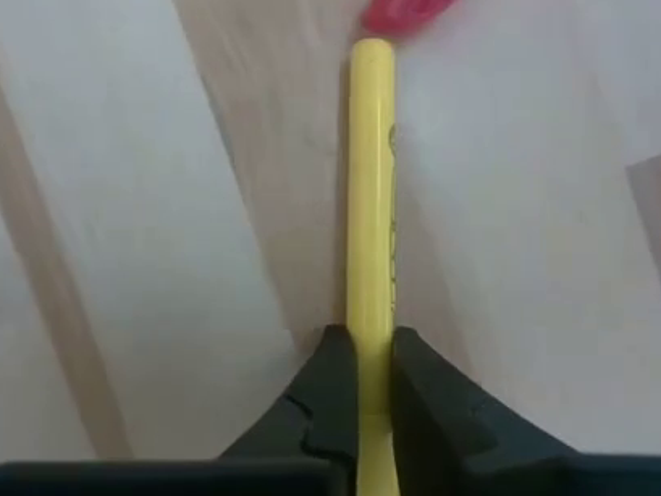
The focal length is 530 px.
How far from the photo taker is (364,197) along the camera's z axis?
9.4 centimetres

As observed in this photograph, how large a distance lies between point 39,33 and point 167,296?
48mm

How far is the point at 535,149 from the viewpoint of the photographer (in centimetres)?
10.9

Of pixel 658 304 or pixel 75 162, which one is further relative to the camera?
pixel 658 304

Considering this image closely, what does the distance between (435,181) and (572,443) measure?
64mm

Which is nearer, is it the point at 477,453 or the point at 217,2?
the point at 477,453

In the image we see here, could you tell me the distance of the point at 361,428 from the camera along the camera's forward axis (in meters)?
0.093

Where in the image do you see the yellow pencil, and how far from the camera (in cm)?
(372, 178), 9.4 cm

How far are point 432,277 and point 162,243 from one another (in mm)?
51

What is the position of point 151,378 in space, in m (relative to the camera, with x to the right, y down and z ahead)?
(-0.031, 0.023, 0.089)

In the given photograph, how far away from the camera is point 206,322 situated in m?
0.092

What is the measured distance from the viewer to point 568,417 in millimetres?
111

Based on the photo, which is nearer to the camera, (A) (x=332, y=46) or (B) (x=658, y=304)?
(A) (x=332, y=46)

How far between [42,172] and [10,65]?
0.018 metres

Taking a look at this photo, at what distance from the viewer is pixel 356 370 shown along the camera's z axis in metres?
0.084

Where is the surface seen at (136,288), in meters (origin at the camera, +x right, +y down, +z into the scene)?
(-0.033, 0.007, 0.088)

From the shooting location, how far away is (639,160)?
11.5 centimetres

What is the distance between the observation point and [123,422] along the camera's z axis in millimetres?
88
